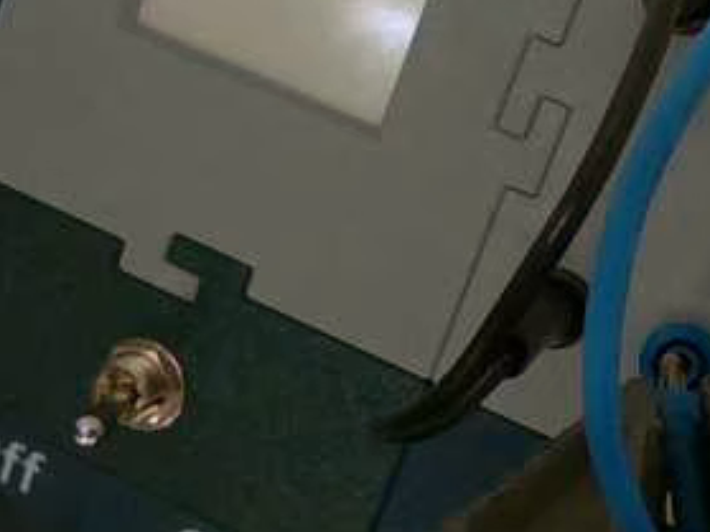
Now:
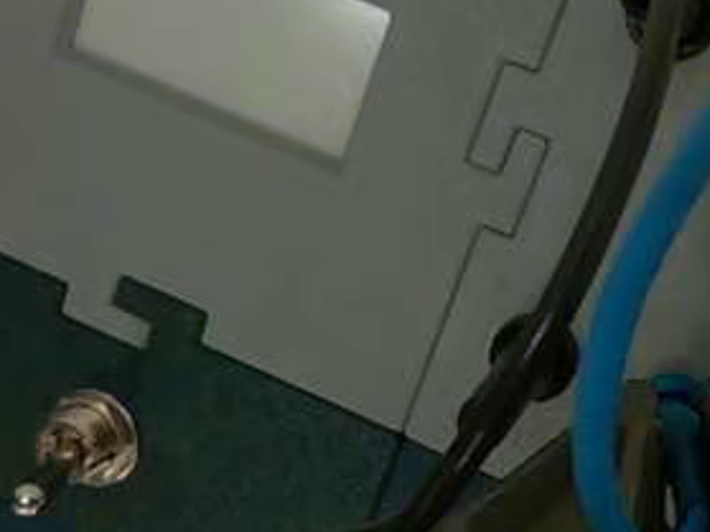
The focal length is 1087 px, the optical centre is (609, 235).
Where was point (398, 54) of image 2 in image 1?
[433, 29]
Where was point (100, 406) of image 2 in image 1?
[151, 354]
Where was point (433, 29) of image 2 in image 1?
[467, 6]
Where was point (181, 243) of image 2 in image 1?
[231, 202]
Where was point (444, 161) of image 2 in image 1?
[473, 127]
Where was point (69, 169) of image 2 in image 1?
[130, 134]
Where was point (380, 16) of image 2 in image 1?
out of view
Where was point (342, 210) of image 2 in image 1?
[379, 172]
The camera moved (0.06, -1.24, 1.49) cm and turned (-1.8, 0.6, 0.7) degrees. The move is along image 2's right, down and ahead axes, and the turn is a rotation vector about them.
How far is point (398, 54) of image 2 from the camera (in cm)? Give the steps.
Same point in image 1: (433, 29)
Lens distortion: small
Corrected for the turn = (433, 29) rotated by (1.8, -0.6, -0.7) degrees = (417, -5)
Disparity in y = -5 - 54 = -59 px
Pixels from centre = -5 - 235 = -240 px
Depth = (focal length · move down - pixels from centre · move ahead) / disparity = (1087 · (-1.24) - (-240) · 1.49) / (-59) = (-1347.88 - (-357.6)) / (-59) = -990.28 / (-59) = 16.8 cm
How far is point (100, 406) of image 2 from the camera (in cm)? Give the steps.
Same point in image 1: (151, 354)
Lens distortion: small
Corrected for the turn = (151, 354) rotated by (1.8, -0.6, -0.7) degrees = (140, 326)
Disparity in y = 326 - 406 = -80 px
Pixels from centre = 326 - 235 = 91 px
Depth = (focal length · move down - pixels from centre · move ahead) / disparity = (1087 · (-1.24) - 91 · 1.49) / (-80) = (-1347.88 - 135.59) / (-80) = -1483.47 / (-80) = 18.5 cm
